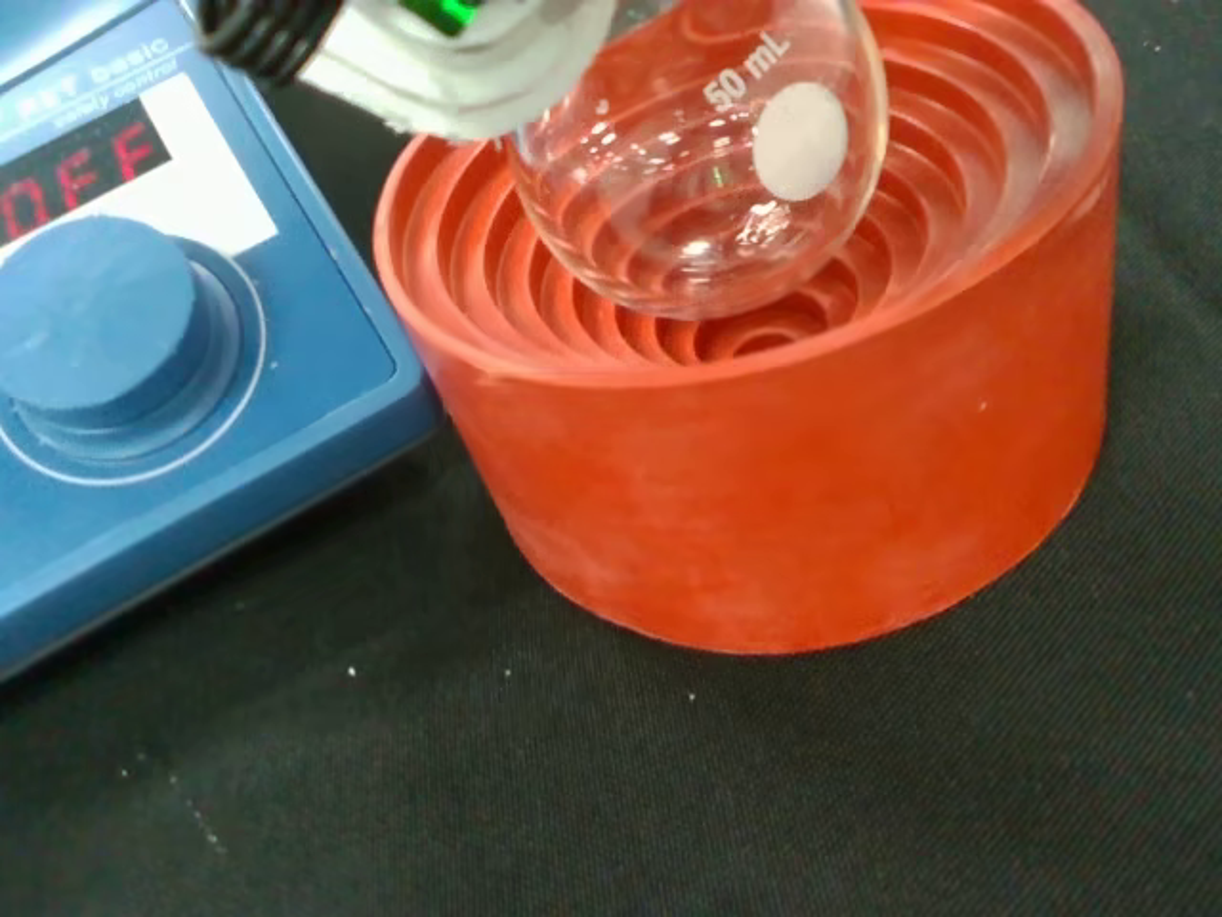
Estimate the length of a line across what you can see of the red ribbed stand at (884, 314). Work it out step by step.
Physical size ≈ 8.1 cm
Edges: (468, 442), (1112, 245)
Size in the image = √((1112 − 468)² + (442 − 245)²) = 673 px
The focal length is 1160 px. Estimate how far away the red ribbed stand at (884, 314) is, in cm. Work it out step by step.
Distance from the camera = focal length × physical size ÷ size in the image = 1160 × 8.1 ÷ 673 = 14.0 cm
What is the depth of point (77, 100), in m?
0.20
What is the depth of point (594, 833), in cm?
14.2
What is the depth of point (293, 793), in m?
0.16
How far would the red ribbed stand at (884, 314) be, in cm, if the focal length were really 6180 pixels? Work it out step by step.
Distance from the camera = focal length × physical size ÷ size in the image = 6180 × 8.1 ÷ 673 = 74.4 cm
